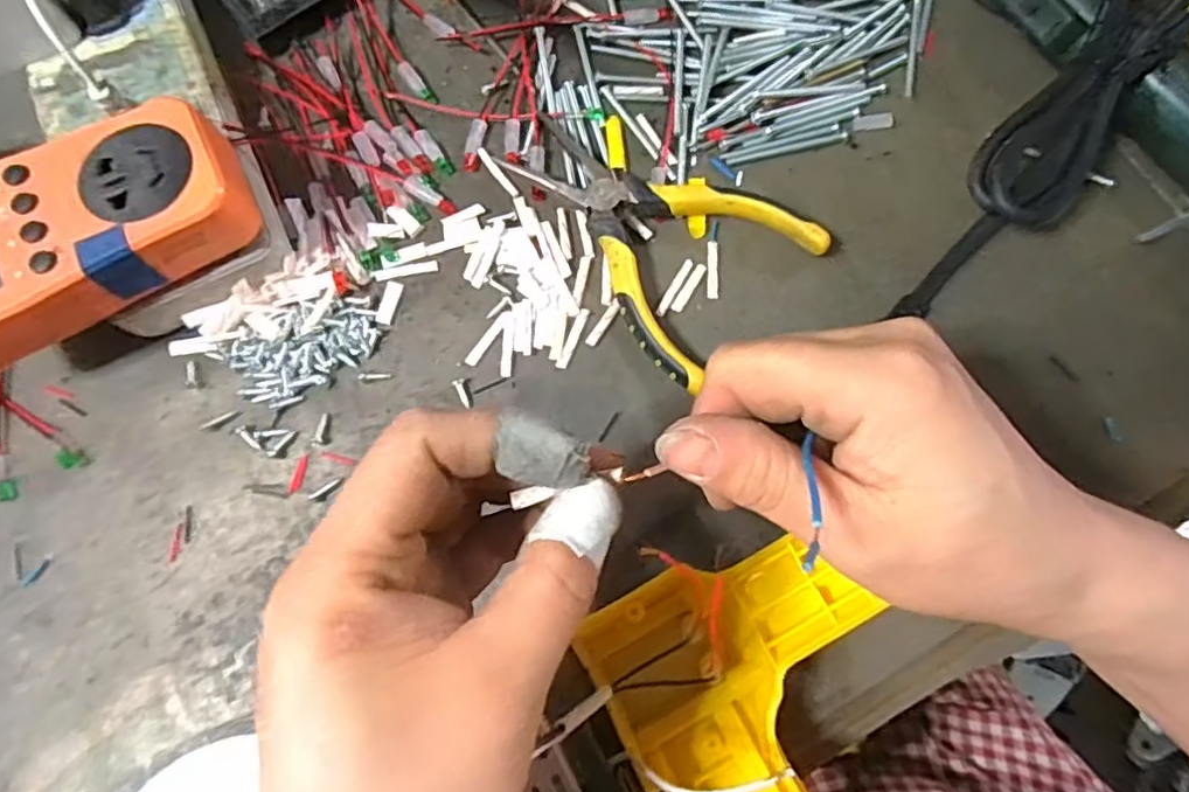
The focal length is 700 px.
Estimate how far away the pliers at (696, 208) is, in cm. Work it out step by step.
Edge pixels: (506, 163), (834, 249)
True size across the line of sight ≈ 15.7 cm
Size in the image = √((834 - 506)² + (249 - 163)²) = 339 px
Depth = focal length × true size / size in the image = 700 × 15.7 / 339 = 32.4 cm
